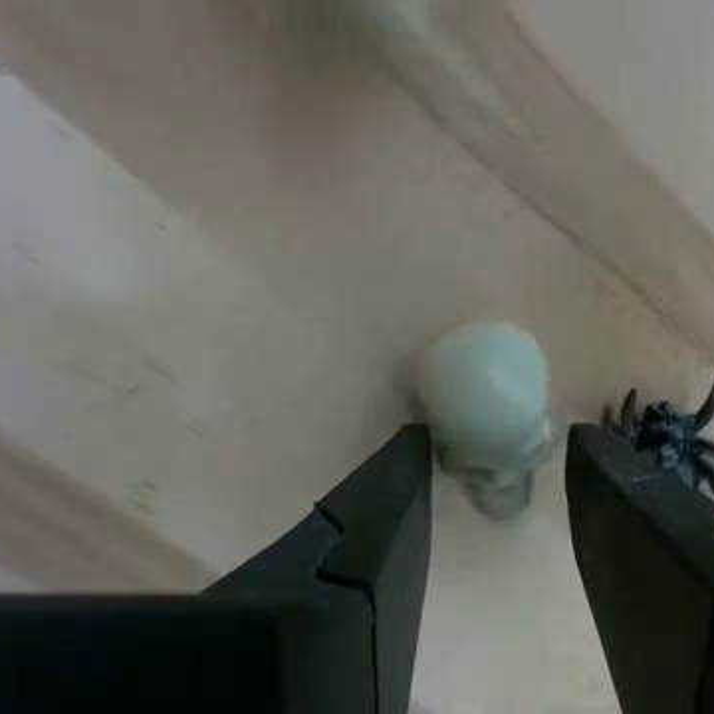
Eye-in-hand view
Operator: To avoid crossing, the arm entering from the image's right edge should take which object, the pale skull at [488, 409] or the black spider at [679, 437]?
(A) the black spider
(B) the pale skull
Robot: (A) the black spider
Operator: Working right-to-left across the frame, which of the black spider at [679, 437] and the pale skull at [488, 409] gets handled last, the black spider at [679, 437] or the pale skull at [488, 409]?
(A) the black spider
(B) the pale skull
Robot: (B) the pale skull
